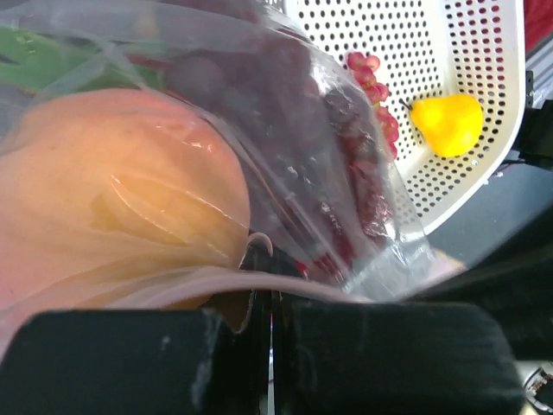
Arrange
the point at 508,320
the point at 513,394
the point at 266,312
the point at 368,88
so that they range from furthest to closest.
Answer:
the point at 368,88 → the point at 266,312 → the point at 508,320 → the point at 513,394

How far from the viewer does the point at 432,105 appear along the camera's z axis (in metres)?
0.42

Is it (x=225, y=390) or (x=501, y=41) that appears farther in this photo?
(x=501, y=41)

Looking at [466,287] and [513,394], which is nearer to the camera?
[513,394]

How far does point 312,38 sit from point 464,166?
268 millimetres

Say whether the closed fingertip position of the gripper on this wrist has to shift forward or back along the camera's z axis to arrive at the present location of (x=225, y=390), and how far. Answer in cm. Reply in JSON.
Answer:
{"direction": "back", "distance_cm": 10.5}

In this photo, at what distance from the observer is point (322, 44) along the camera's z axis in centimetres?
33.9

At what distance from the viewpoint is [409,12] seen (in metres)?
0.38

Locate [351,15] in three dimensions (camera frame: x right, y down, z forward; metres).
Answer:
(0.075, -0.197, 0.343)

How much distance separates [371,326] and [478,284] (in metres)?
0.05

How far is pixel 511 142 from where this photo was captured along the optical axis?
42.8 centimetres

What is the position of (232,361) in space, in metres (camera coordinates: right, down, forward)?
(-0.006, 0.022, 0.049)

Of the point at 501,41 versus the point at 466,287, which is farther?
the point at 501,41

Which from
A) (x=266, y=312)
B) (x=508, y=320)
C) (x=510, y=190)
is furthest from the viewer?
(x=510, y=190)

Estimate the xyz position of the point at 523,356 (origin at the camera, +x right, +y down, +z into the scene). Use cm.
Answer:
(4.6, 2.8, 6.3)

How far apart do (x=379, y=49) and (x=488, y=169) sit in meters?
0.21

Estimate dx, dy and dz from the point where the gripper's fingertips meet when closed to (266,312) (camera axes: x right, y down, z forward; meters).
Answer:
(0.001, 0.009, -0.061)

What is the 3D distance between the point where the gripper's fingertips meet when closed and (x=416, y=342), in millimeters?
118

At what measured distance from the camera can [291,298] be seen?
8.6 cm

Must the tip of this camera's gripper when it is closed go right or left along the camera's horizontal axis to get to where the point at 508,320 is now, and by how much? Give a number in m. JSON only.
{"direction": "right", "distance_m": 0.049}

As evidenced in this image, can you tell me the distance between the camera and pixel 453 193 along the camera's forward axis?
43.8 centimetres

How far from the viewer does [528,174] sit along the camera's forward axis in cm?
65.7

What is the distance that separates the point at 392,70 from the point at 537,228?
352 millimetres

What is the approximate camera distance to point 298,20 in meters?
0.32

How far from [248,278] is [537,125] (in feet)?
1.67

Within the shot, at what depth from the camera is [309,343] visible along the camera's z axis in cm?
3.3

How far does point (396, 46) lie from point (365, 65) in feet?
0.21
